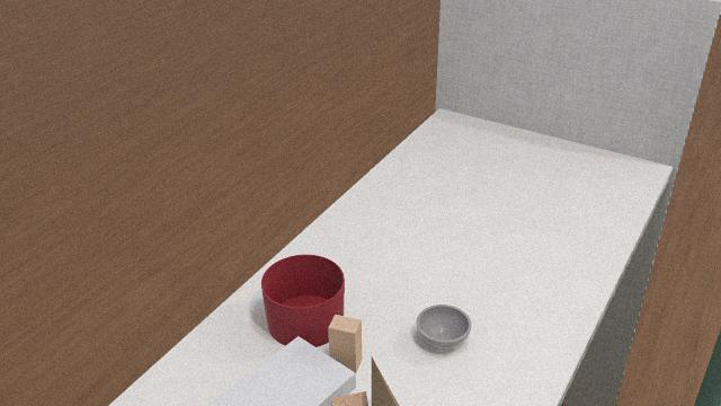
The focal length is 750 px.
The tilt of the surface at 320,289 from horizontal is 87°.
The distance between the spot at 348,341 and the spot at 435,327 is 0.18 m.
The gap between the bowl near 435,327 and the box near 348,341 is 0.09 m.
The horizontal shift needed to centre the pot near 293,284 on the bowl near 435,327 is 0.23 m.
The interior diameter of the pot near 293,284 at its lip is 0.13 m.
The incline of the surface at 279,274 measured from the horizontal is 88°.
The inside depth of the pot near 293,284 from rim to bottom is 0.09 m.
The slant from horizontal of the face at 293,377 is 0°.
